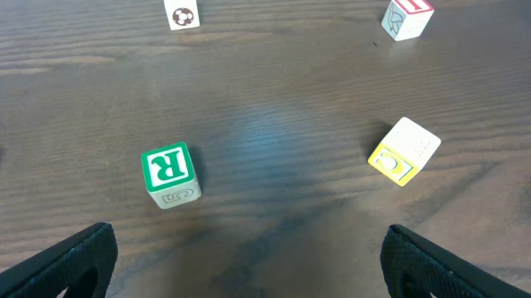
The gripper is lined up with the cube seen at (x=410, y=11) once it moves 15.4cm to the right and 6.0cm up.
The distance between the lens and the yellow-sided block seen at (x=390, y=163) is 20.0cm.
In the left-right direction, the yellow-sided block seen at (x=390, y=163) is displaced from the claw by 10.0cm to the right.
